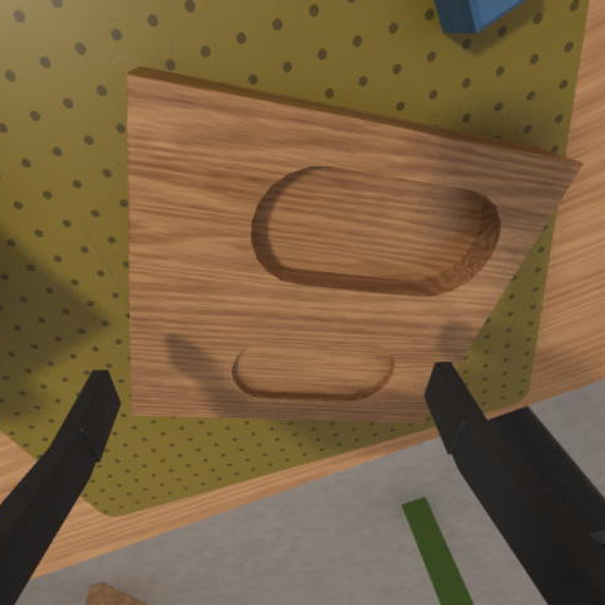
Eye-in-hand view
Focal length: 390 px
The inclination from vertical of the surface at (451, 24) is 0 degrees.
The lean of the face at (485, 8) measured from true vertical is 89 degrees.
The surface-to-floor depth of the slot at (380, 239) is 1.3 cm.
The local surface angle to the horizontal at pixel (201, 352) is 0 degrees.
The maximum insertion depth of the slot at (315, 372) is 0.5 cm.
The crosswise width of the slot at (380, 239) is 4.6 cm.
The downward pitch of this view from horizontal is 53 degrees.
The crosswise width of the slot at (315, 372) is 3.9 cm.
